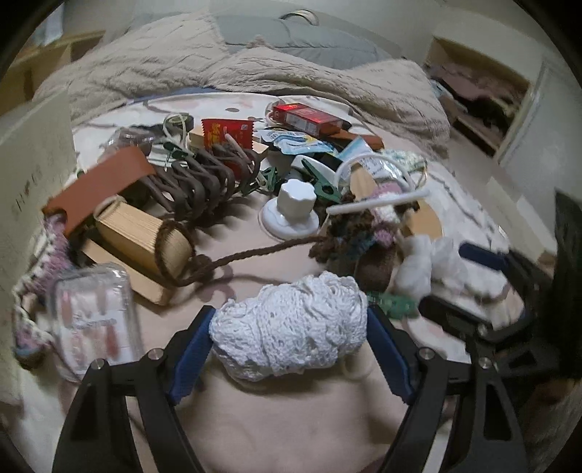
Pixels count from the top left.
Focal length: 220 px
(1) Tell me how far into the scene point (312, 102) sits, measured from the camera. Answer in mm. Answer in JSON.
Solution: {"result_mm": 386}
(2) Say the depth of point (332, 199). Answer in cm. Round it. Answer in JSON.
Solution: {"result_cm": 18}
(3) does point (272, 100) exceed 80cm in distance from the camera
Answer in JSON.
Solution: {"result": false}
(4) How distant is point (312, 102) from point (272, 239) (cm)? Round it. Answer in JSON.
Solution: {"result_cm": 37}
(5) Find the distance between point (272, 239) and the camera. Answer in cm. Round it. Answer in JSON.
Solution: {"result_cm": 18}
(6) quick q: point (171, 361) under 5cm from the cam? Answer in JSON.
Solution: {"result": false}
